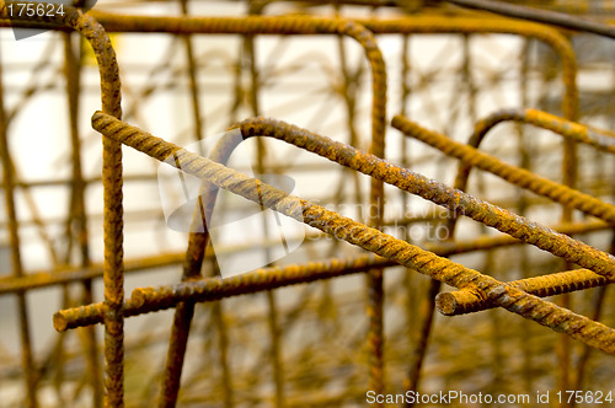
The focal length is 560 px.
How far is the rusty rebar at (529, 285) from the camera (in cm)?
52.6
